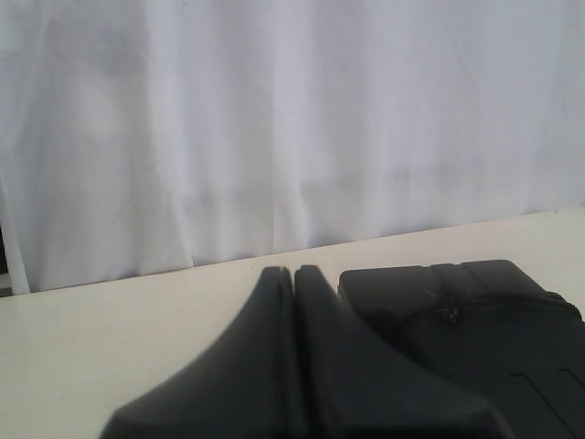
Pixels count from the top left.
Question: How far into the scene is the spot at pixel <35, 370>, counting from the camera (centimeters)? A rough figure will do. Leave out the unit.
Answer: 47

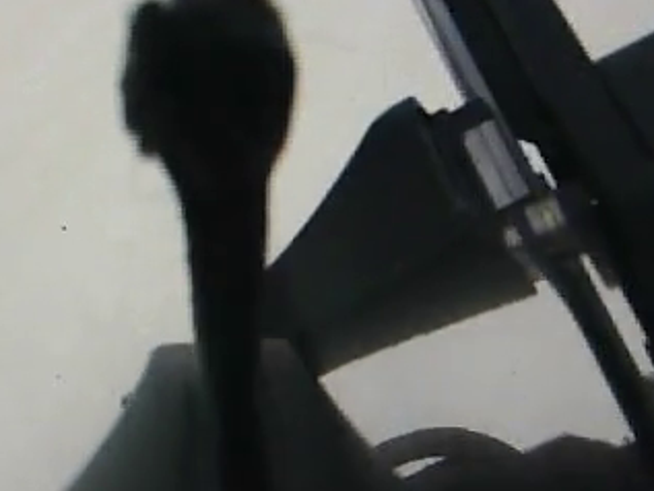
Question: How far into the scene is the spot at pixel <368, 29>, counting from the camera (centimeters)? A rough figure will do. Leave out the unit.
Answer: 48

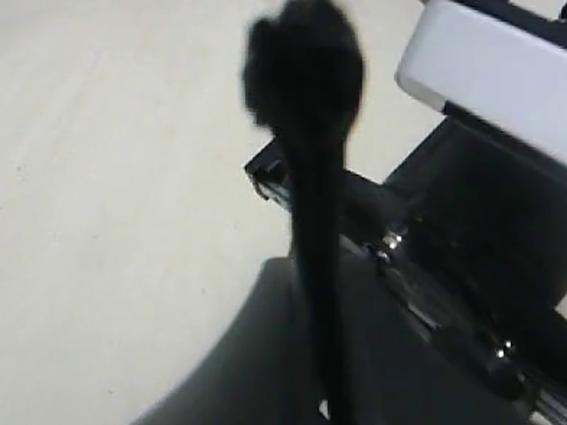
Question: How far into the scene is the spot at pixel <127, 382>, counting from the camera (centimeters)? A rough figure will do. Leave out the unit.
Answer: 37

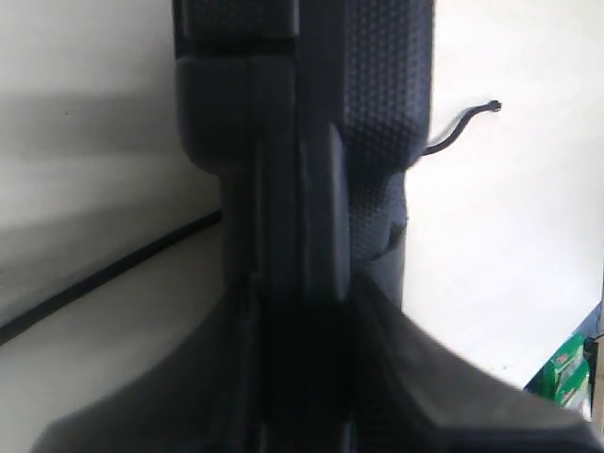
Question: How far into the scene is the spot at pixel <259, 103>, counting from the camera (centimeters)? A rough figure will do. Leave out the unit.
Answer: 10

